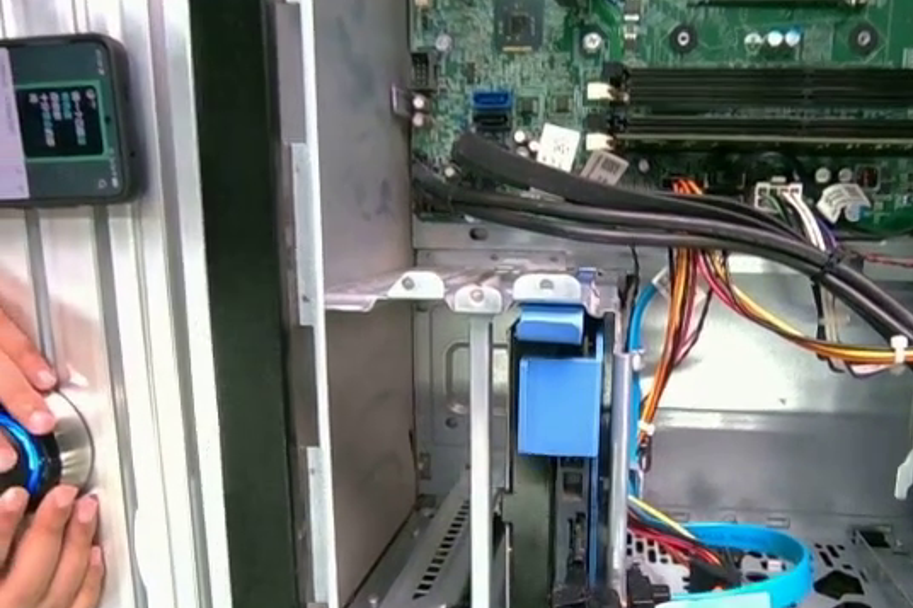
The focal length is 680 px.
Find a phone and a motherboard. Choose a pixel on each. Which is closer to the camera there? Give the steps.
Phone: pixel (65, 125), depth ≈ 32.5 cm
Motherboard: pixel (733, 57), depth ≈ 28.6 cm
Depths: 28.6 < 32.5
Answer: motherboard
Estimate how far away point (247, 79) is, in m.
0.15
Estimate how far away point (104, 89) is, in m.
0.32
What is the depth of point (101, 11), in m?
0.33
